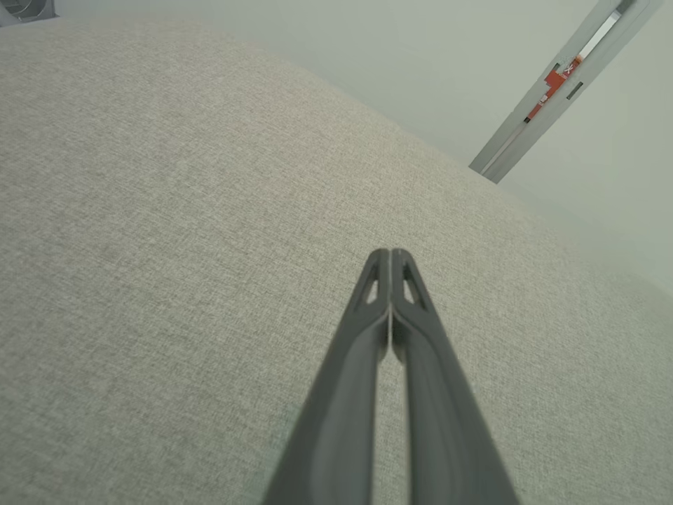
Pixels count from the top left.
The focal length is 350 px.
**Question:** How far off is the point at (301, 62) from whoever took this picture in cm? Say it as you would aloud.
**Answer:** sixty-eight centimetres

**Question:** Which is nearer in depth, the point at (219, 306) or the point at (291, 243)?
**Answer:** the point at (219, 306)

**Question:** how much further is the point at (268, 97) than the point at (46, 358) from the cam
Give it in cm. Say it as you would aloud.
**Answer:** seventeen centimetres

**Question:** please estimate depth for the point at (242, 224)
Give it in cm. Say it as you would aloud.
**Answer:** twenty-one centimetres

**Question:** Compute the depth of the point at (574, 290) in camera coordinates. Give it in cm. Say it as you would aloud.
**Answer:** thirty-one centimetres

**Question:** Can you measure the point at (301, 62) to the point at (574, 290) in cm? Say it as you would aloud.
**Answer:** sixty-four centimetres

